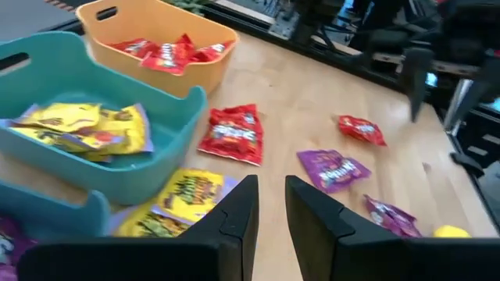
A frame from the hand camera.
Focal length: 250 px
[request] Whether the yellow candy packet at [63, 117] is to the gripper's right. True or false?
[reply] false
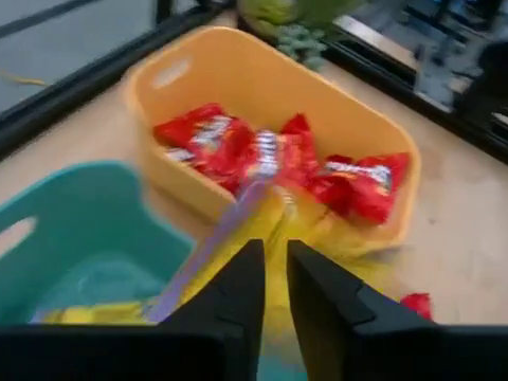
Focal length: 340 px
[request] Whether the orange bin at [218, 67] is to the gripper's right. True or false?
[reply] false
